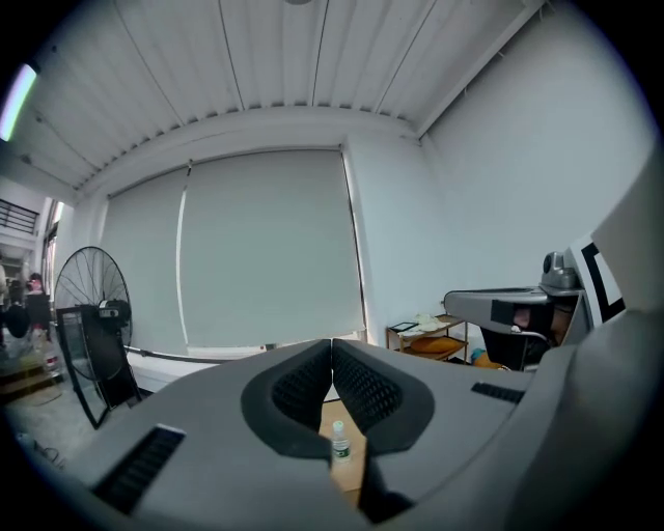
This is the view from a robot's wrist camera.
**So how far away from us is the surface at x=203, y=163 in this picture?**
Depth: 1.45 metres.

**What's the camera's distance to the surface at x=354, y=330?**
Depth: 1.56 metres.

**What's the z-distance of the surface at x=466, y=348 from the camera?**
1.14 metres or so.

